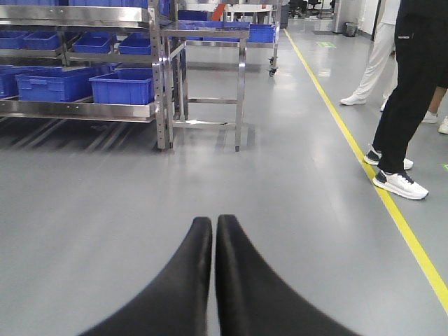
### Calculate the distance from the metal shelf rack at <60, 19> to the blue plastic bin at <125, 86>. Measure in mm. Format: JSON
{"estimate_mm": 479}

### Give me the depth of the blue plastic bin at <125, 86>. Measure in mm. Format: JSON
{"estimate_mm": 2046}

